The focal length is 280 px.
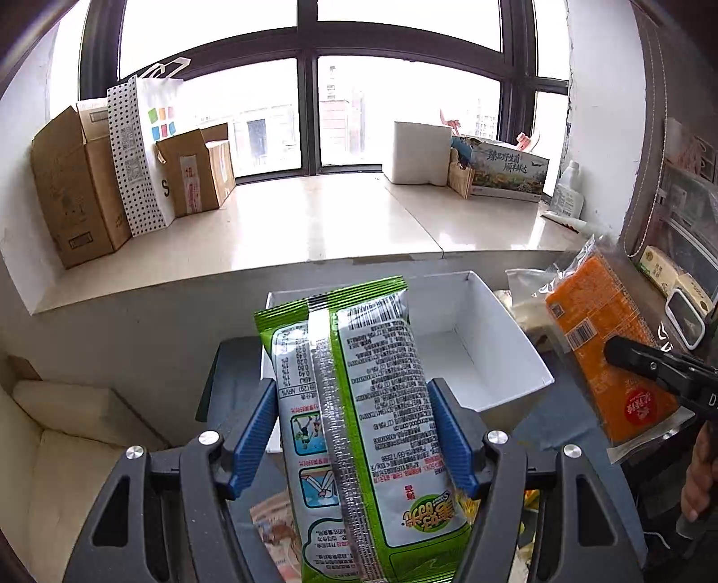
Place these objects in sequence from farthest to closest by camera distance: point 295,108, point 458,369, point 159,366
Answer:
point 295,108 → point 159,366 → point 458,369

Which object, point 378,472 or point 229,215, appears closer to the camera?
point 378,472

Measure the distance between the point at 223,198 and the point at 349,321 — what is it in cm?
66.3

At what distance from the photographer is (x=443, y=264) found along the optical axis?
41.4cm

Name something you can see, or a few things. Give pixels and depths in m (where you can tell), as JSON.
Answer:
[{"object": "dotted paper bag", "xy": [139, 153]}, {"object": "cream sofa", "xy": [54, 449]}, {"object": "printed carton", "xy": [507, 175], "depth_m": 0.618}, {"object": "orange pack", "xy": [601, 341]}, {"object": "stone window ledge", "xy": [314, 224]}, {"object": "empty white box", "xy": [503, 359], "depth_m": 0.315}]

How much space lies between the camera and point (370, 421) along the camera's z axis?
0.094 metres

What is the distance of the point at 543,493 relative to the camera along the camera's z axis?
5.8cm

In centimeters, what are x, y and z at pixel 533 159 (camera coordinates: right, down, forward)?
(52.0, -43.9, 58.4)

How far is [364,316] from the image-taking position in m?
0.120

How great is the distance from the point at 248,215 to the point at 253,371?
331mm

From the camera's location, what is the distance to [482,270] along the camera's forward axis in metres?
0.431

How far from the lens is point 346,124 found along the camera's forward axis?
28.42 inches

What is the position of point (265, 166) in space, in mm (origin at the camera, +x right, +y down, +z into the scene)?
(-285, -464, 768)

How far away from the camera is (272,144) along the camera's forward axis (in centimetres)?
72.6

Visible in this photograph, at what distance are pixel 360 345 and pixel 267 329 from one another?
5.3cm

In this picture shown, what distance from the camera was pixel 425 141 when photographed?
602 mm

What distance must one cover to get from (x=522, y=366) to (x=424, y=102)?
2.817 ft

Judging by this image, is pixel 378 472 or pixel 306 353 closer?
pixel 378 472
